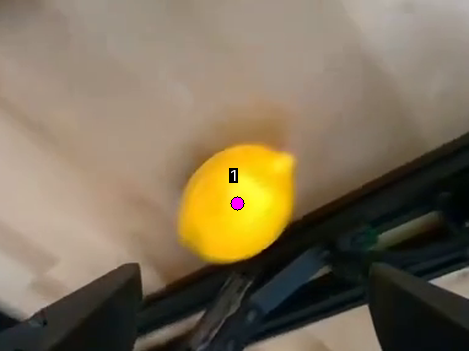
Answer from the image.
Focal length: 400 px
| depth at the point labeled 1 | 17.1 centimetres |
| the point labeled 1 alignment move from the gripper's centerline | 0.4 centimetres to the left, 0.1 centimetres up |
